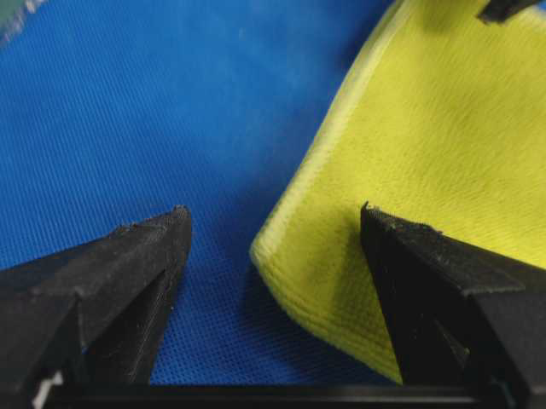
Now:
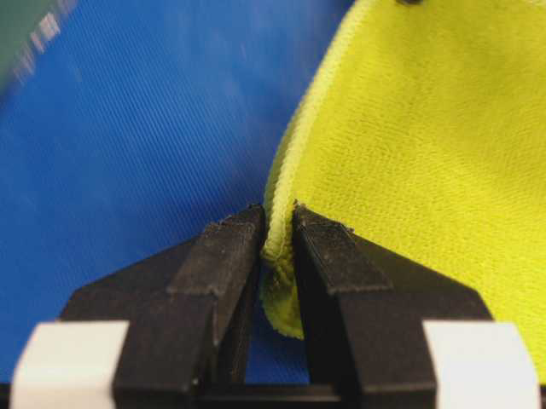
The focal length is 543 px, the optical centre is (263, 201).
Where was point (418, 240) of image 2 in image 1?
hidden
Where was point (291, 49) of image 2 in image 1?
[283, 36]
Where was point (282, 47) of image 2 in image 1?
[274, 33]
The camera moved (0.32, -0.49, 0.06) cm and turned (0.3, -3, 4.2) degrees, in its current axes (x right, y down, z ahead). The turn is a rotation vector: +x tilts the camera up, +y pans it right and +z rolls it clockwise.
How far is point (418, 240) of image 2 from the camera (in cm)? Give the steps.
Same point in image 1: hidden, so can't triangulate
Estimated depth ≈ 17.3 cm
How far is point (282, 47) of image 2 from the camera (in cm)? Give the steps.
Same point in image 1: (274, 33)
Lens distortion: small
With the camera's turn undone = (274, 33) rotated by (-0.3, 3, -4.2) degrees = (290, 34)
Disparity in y = 34 - 47 = -13 px
Pixels from centre = 34 - 201 = -167 px
Depth = (focal length · move down - pixels from centre · move ahead) / disparity = (543 · (-0.49) - (-167) · 0.06) / (-13) = (-266.07 - (-10.02)) / (-13) = -256.05 / (-13) = 19.7 cm
